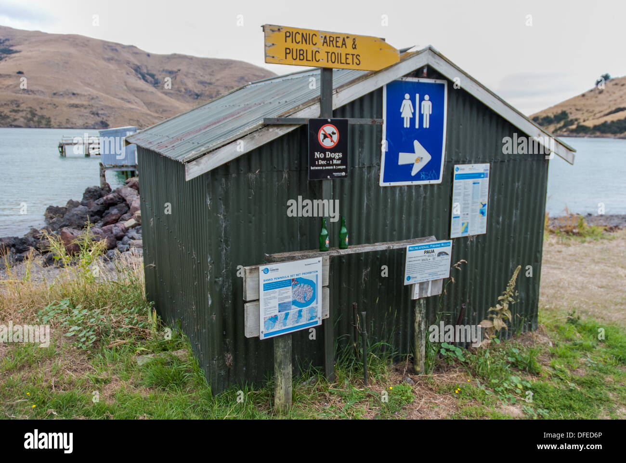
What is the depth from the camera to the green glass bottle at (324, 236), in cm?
520.7
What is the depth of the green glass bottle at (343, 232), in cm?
546.5
